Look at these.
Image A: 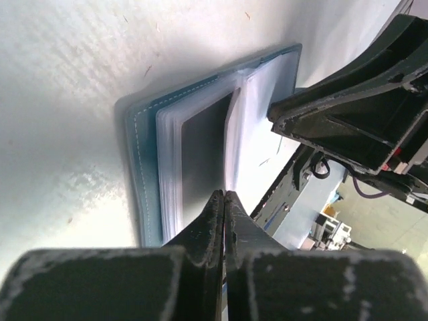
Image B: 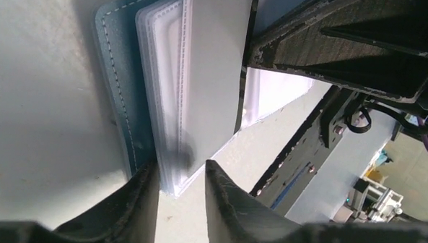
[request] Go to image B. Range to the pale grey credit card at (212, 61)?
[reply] 13.7cm
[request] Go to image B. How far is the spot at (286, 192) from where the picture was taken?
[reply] 35.1cm
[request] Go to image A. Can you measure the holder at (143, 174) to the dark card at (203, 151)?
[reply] 3.9cm
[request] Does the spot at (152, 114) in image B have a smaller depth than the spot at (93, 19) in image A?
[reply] no
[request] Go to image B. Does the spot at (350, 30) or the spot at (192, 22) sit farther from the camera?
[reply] the spot at (350, 30)
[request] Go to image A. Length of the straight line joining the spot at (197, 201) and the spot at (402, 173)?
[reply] 14.8cm
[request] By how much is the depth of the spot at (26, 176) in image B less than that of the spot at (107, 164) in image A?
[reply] 2.0cm
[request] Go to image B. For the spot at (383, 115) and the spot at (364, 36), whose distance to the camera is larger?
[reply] the spot at (383, 115)
